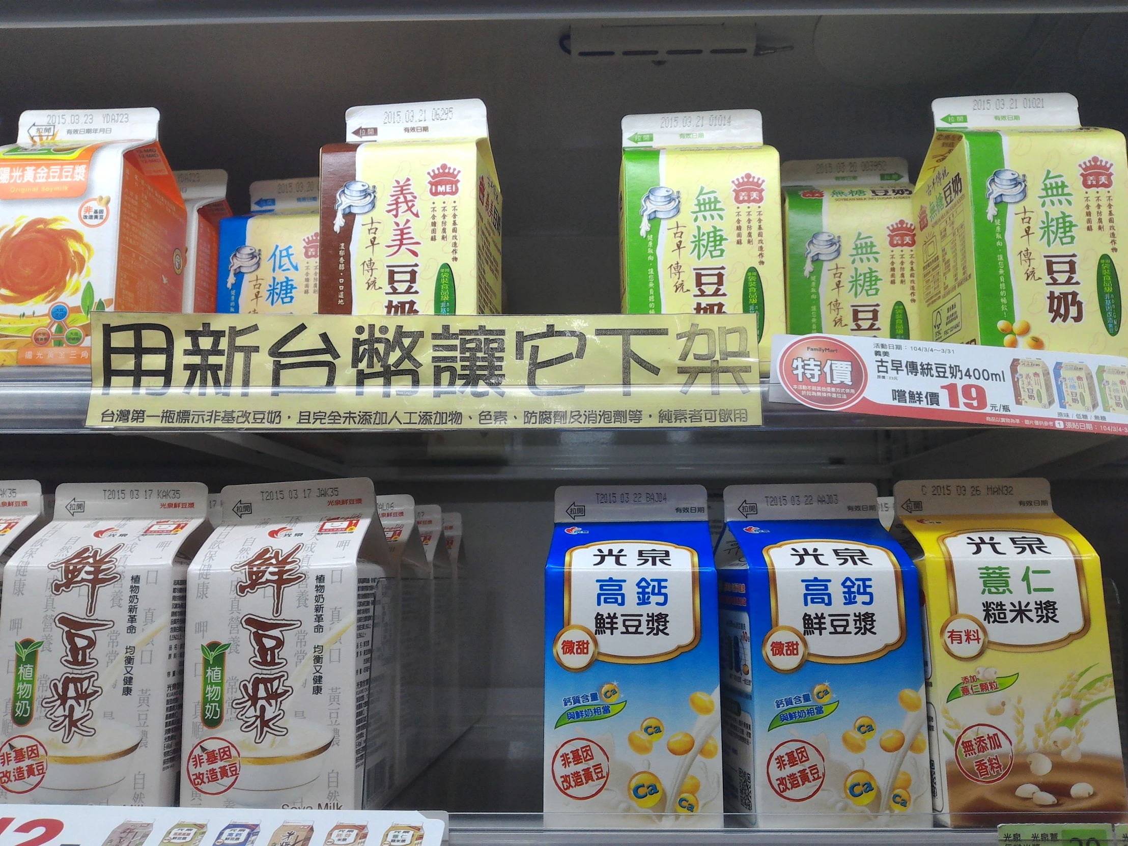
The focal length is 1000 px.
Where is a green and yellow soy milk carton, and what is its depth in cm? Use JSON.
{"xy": [701, 219], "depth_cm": 48.3}
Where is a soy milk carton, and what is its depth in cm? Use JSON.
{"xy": [819, 660], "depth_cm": 42.8}
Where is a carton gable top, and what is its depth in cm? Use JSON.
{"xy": [973, 497], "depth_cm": 47.3}
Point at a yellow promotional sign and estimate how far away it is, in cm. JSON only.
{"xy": [425, 370], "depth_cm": 41.8}
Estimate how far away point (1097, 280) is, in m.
0.449
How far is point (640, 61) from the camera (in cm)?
54.9
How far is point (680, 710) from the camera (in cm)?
42.4
